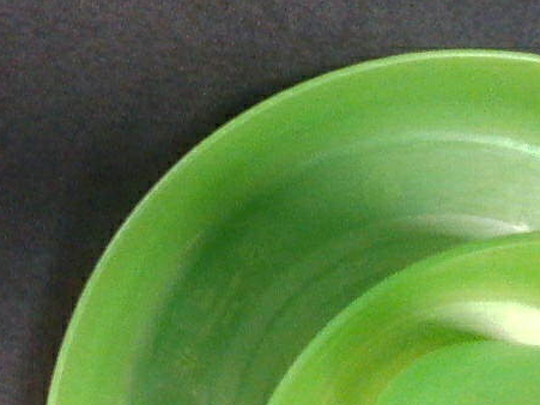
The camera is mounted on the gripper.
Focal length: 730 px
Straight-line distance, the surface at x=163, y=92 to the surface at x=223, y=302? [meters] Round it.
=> 0.05 metres
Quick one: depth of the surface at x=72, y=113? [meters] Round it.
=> 0.18 metres
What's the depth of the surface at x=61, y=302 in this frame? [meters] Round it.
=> 0.18 metres
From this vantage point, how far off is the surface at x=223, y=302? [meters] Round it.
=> 0.18 metres
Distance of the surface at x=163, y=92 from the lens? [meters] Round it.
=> 0.18 metres
